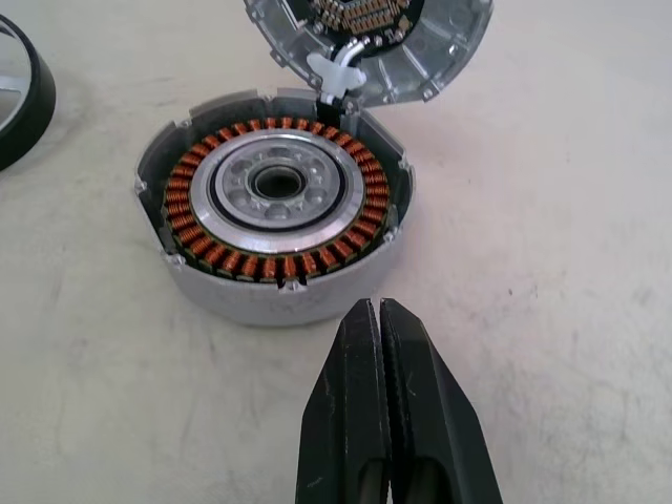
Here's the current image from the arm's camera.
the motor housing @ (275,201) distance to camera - 13.3 centimeters.
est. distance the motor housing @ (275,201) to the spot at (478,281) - 7.7 centimeters.
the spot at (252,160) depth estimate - 14.4 centimeters.
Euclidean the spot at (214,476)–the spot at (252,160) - 9.8 centimeters.
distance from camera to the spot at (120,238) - 14.9 centimeters.
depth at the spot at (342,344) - 7.9 centimeters.
